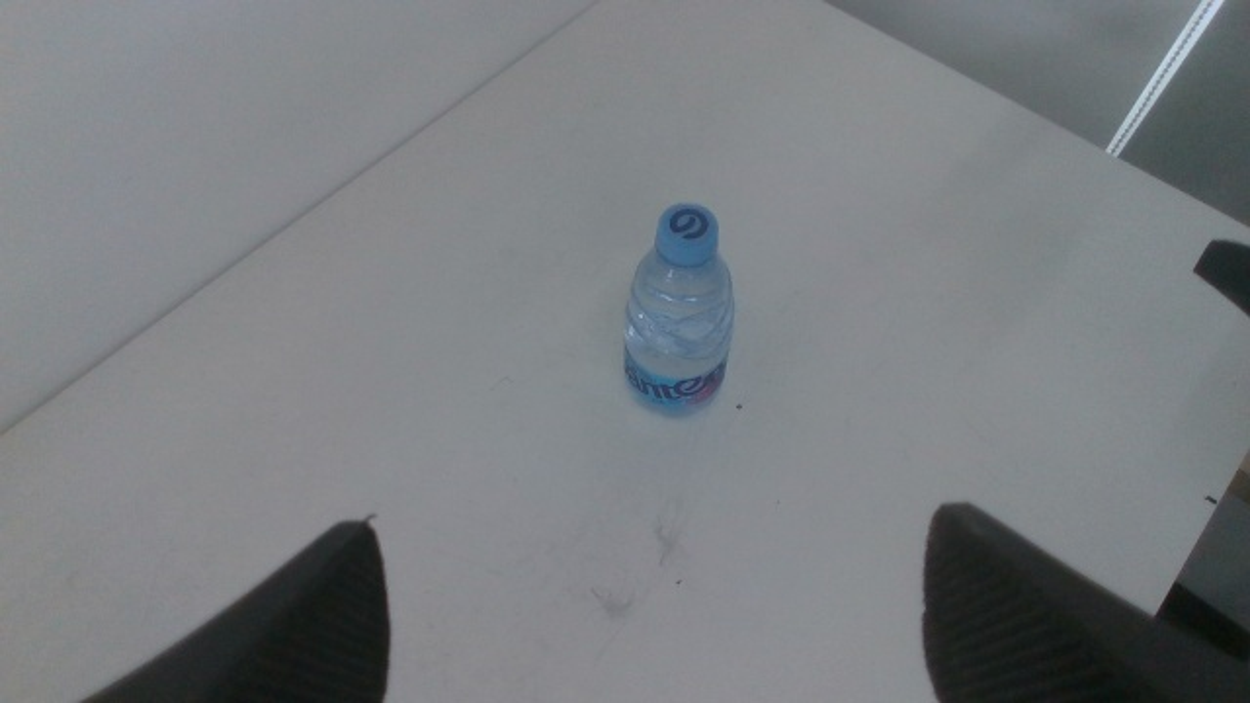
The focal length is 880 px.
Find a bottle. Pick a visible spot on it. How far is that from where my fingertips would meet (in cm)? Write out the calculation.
Where the fingertips would meet: pixel (662, 568), depth ≈ 11.9 cm
Bottle: pixel (678, 313), depth ≈ 47.7 cm
Forward = object depth - fingertip depth = 47.7 - 11.9 = 35.8 cm
Right of the fingertips ≈ 2.0 cm
Down from the fingertips ≈ -5.2 cm
Distance = √(forward² + right² + down²) = √(35.8² + 2.0² + (-5.2)²) = 36.2 cm
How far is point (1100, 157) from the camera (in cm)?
69.1
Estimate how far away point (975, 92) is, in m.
0.730
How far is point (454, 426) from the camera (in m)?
0.573
